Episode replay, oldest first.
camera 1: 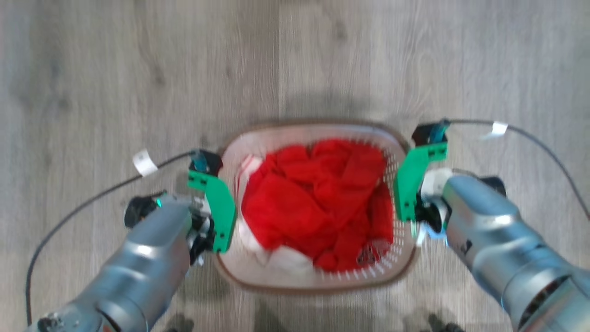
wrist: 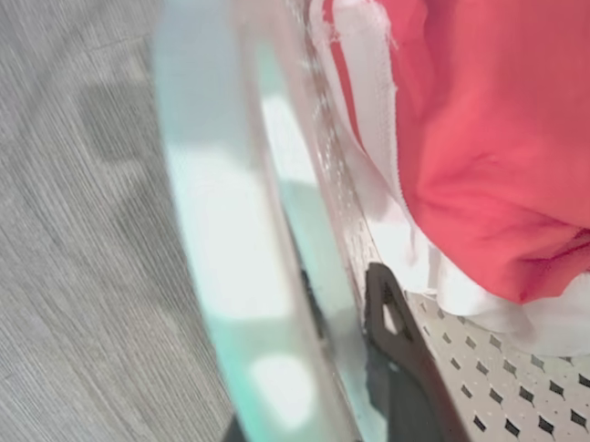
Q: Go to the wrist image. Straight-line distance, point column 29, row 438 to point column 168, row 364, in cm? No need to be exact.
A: 14 cm
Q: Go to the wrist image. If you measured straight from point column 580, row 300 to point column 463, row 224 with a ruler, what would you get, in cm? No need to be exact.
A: 6 cm
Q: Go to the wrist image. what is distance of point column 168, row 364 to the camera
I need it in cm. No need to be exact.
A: 36 cm
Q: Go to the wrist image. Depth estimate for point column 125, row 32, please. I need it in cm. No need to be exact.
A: 28 cm
